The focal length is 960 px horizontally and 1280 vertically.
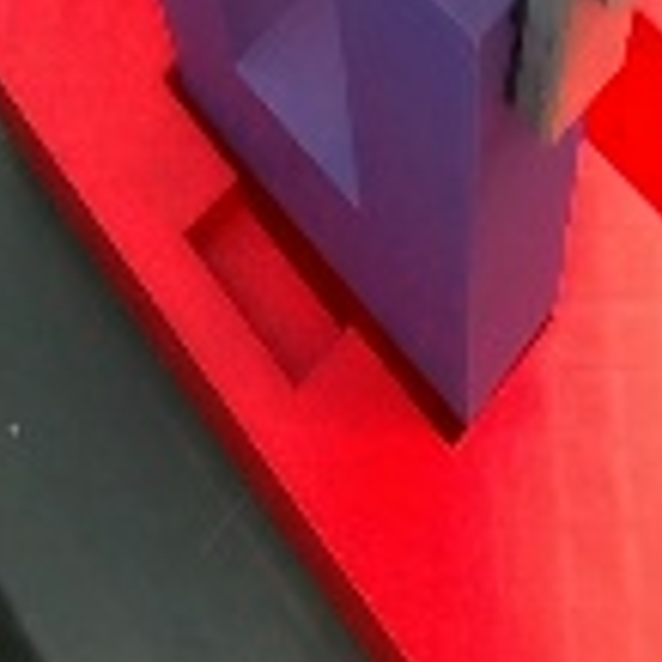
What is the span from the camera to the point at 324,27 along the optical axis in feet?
0.706

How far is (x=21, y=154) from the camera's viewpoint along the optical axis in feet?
0.978

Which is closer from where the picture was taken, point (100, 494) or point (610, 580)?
point (610, 580)

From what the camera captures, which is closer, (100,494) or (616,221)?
(616,221)

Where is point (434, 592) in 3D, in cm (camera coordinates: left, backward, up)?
(-2.2, -20.0, -4.0)

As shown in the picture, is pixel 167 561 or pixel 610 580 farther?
pixel 167 561

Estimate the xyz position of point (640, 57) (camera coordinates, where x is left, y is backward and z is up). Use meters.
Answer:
(-0.086, -0.254, 0.057)

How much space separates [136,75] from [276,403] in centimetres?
7.7

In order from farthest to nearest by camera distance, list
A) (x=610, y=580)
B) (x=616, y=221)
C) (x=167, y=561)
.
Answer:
(x=167, y=561)
(x=616, y=221)
(x=610, y=580)

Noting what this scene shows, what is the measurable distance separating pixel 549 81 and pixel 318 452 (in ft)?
0.324

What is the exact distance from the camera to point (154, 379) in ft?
0.908

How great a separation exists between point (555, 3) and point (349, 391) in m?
0.107

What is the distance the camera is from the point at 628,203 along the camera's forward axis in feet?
0.738

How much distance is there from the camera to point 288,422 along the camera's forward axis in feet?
0.701

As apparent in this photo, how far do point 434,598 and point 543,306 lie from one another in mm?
52

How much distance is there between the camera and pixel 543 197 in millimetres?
176

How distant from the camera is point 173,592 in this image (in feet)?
0.846

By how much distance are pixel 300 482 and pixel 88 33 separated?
0.108 m

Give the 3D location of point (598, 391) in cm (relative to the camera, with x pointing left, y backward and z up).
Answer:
(-6.0, -21.1, -1.0)

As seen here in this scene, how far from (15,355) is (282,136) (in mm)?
113

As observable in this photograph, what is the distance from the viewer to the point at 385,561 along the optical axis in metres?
0.203

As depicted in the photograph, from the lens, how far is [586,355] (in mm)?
214

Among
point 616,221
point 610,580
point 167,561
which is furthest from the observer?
point 167,561
